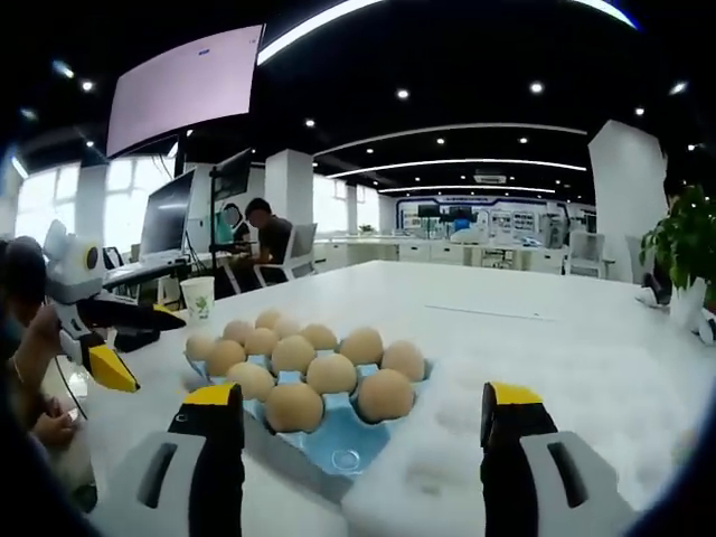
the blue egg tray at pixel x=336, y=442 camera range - 0.125 meters
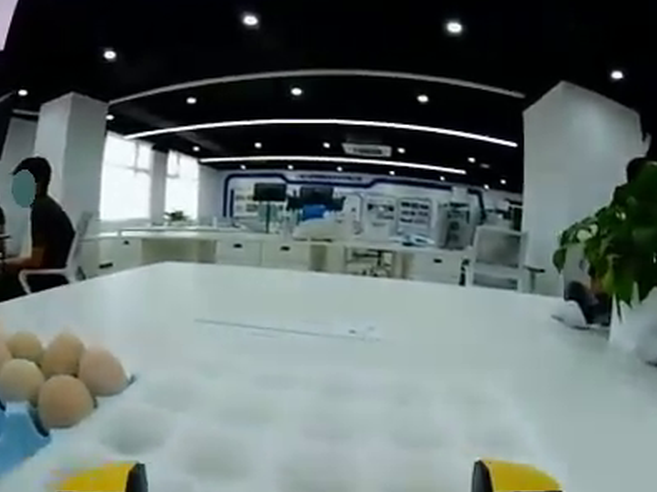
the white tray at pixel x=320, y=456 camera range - 0.162 meters
